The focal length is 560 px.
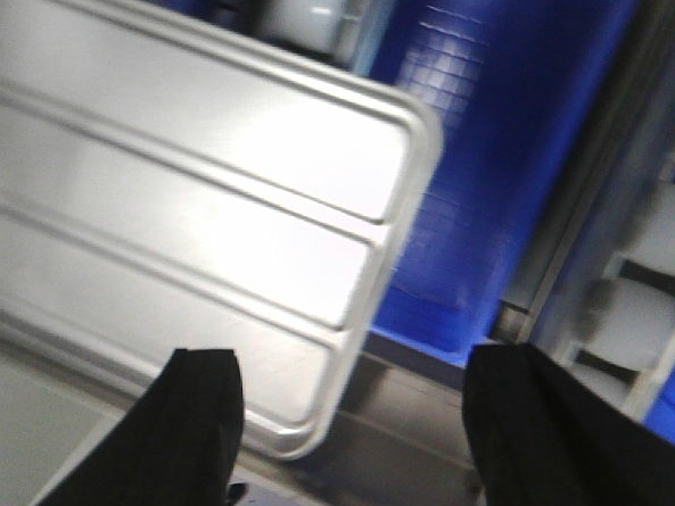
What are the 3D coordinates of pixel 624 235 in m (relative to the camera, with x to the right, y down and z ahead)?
(0.113, -0.007, 0.223)

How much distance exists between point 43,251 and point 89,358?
4.7cm

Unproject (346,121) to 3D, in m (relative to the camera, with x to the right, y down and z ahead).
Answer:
(0.003, -0.046, 0.194)

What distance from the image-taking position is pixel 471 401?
0.105 m

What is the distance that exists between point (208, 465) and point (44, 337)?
0.181 meters

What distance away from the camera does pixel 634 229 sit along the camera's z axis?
8.65 inches

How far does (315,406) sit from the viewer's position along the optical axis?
220 millimetres

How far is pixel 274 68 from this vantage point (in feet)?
0.643

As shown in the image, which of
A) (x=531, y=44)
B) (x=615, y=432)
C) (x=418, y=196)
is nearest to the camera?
(x=615, y=432)

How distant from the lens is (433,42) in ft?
2.188

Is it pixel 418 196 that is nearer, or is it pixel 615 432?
pixel 615 432

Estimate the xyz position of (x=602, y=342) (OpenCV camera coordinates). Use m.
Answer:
(0.105, 0.035, 0.224)

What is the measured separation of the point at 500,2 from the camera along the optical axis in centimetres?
65.6

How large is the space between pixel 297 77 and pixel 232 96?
0.081 ft

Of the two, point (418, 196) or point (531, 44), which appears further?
point (531, 44)

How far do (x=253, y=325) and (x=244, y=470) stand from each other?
6.3 centimetres

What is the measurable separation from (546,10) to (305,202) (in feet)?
1.868

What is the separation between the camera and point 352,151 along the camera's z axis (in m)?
0.195

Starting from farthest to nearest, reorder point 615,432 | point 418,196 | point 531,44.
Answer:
1. point 531,44
2. point 418,196
3. point 615,432

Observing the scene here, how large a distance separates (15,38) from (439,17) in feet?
1.787

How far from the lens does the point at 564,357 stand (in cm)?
24.4

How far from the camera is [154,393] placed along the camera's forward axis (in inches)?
3.66
